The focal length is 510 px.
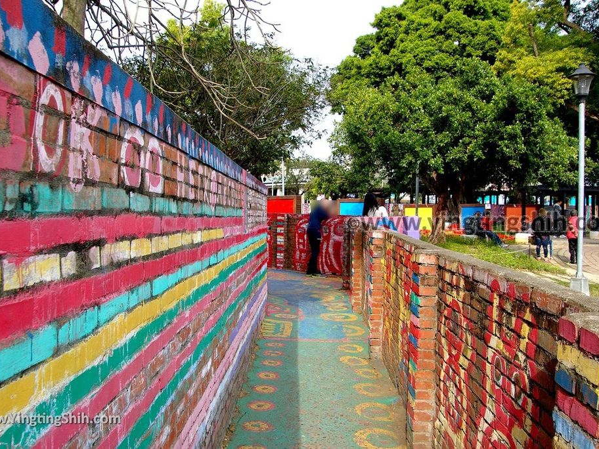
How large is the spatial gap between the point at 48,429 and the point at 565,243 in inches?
1060

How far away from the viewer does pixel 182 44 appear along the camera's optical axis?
4653 mm

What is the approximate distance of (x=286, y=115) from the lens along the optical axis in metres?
14.4

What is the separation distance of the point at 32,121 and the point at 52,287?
17.3 inches

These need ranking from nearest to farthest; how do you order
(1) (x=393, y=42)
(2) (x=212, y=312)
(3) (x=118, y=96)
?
(3) (x=118, y=96) → (2) (x=212, y=312) → (1) (x=393, y=42)

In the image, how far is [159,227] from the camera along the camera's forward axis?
2.35 m

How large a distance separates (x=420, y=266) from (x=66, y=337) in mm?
2946

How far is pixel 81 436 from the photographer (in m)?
1.50

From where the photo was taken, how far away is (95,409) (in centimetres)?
161

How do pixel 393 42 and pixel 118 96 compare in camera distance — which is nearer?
pixel 118 96

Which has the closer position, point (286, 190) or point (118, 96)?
point (118, 96)

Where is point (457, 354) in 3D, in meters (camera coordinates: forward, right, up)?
(3.25, 1.00, -0.83)

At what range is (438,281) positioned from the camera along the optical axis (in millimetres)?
3801

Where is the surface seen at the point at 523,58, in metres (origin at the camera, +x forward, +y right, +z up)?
(20.28, 8.86, 6.60)

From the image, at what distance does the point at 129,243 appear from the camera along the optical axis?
76.8 inches

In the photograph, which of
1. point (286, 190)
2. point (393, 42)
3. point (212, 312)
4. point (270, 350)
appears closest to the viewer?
point (212, 312)

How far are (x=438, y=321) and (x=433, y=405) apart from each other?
63cm

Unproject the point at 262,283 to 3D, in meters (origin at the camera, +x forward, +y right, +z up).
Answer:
(7.84, -0.58, -0.91)

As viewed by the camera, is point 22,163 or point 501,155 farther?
point 501,155

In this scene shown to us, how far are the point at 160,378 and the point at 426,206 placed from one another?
24960mm

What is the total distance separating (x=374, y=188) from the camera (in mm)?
35688

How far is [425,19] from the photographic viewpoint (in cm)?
2530

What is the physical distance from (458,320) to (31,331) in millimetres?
2637
